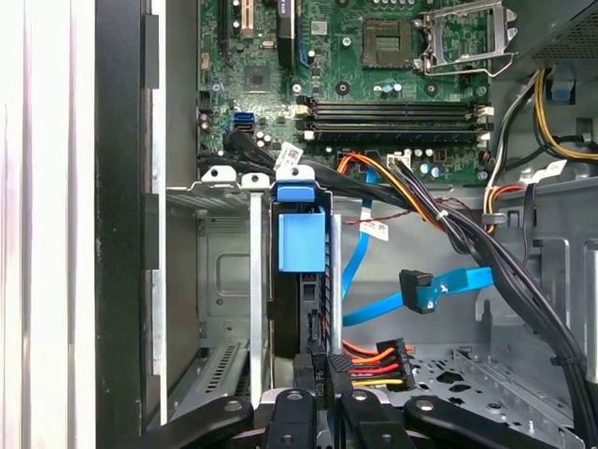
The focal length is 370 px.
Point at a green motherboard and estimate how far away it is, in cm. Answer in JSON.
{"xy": [358, 47], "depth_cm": 31.3}
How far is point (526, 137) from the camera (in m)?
0.323
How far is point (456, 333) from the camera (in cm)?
33.1
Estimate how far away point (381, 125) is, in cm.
30.6
